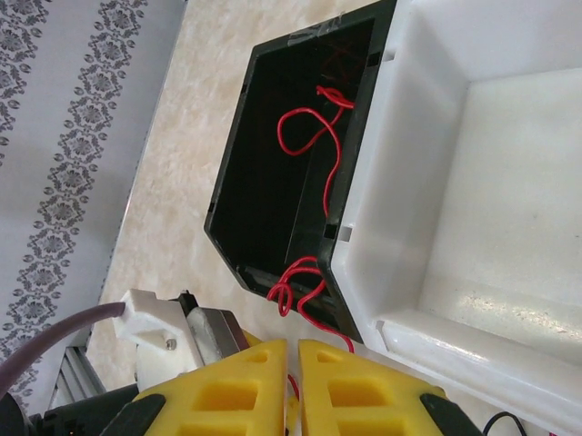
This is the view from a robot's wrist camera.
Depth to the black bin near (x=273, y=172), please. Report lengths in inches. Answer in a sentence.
The distance between the lens and the black bin near (x=273, y=172) is 10.9 inches.
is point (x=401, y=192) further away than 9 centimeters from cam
Yes
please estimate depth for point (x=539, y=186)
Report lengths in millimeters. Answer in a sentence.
Relative to the camera, point (x=539, y=186) sits at a depth of 181 millimeters.
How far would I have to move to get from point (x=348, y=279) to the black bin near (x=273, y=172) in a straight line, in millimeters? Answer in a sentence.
A straight line from point (x=348, y=279) to the black bin near (x=273, y=172) would be 134 millimeters long.
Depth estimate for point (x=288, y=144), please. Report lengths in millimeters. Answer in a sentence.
Point (x=288, y=144) sits 282 millimeters from the camera.
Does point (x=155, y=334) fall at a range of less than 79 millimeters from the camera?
No
